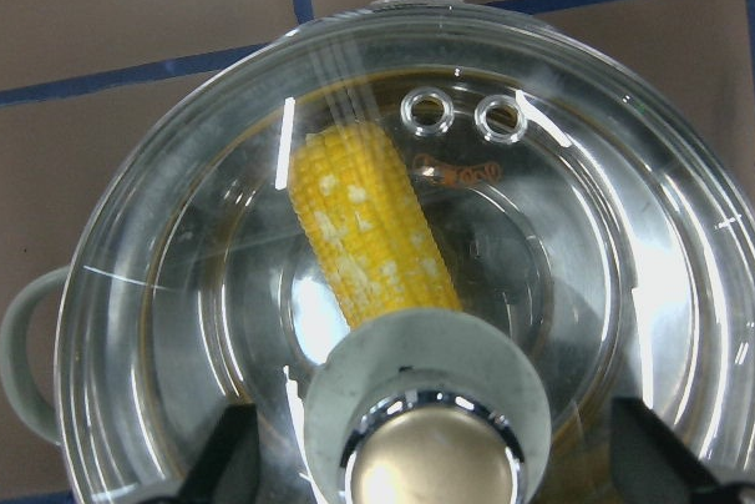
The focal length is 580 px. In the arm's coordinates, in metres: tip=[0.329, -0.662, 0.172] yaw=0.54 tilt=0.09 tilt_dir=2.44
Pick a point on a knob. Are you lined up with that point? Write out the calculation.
Knob: at (422, 406)
Where the gripper would land: (430, 413)
Gap right in the image ≈ -0.002 m
Gap up in the image ≈ 0.012 m
Image right, in the arm's axes = (cos(yaw), sin(yaw)) = (cos(0.54), sin(0.54)) = (0.858, 0.514)
Image up, in the arm's axes = (-sin(yaw), cos(yaw)) = (-0.514, 0.858)
Move = gap right × image right + gap up × image up = -0.002 × (0.858, 0.514) + 0.012 × (-0.514, 0.858) = (-0.008, 0.009) m
Goal = tip + move = (0.329, -0.662) + (-0.008, 0.009) = (0.321, -0.653) m
Distance to move = √((-0.008)² + 0.009²) = 0.012 m
Lined up (within 0.02 m)? 0.012 < 0.02, so yes
